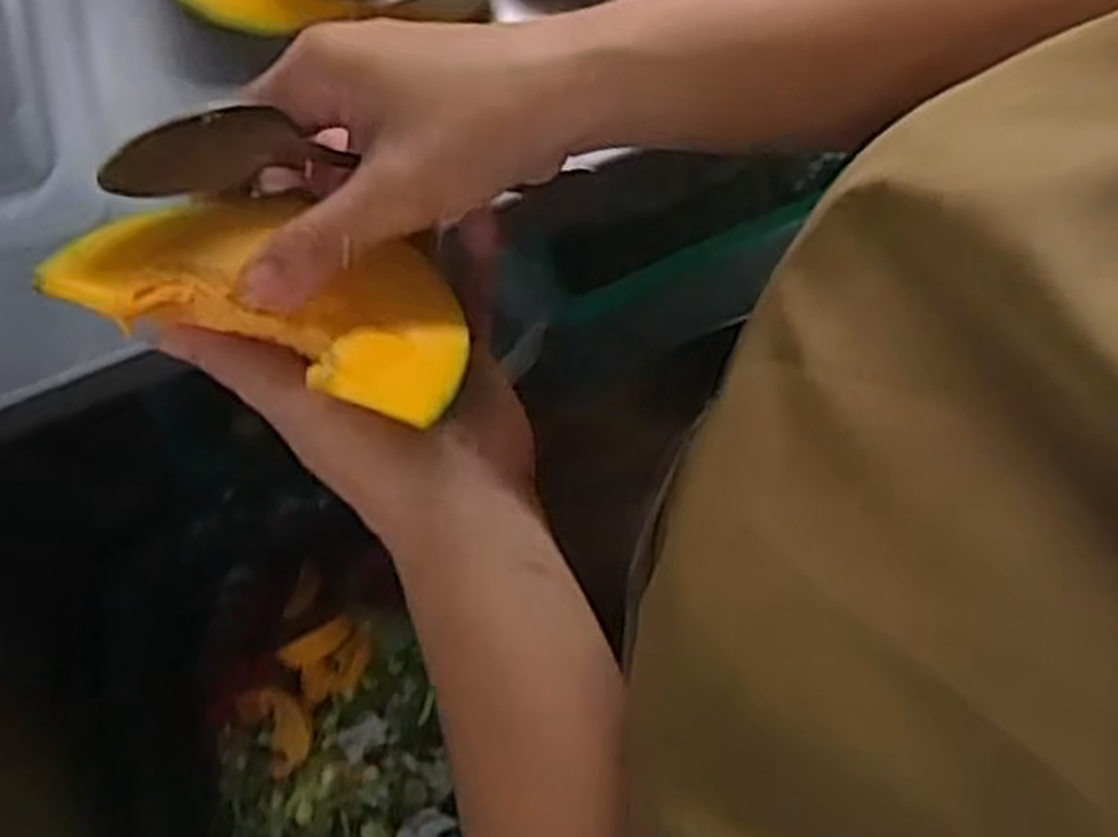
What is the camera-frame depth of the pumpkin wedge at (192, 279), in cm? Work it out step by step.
Edges: (56, 253), (459, 397)
True size parallel to the image plane: about 13.2 cm
Size in pixels = sqrt((459 - 56)^2 + (397 - 253)^2) = 428 px
Focal length: about 1100 px
Depth = focal length * true size / size in pixels = 1100 * 13.2 / 428 = 33.9 cm
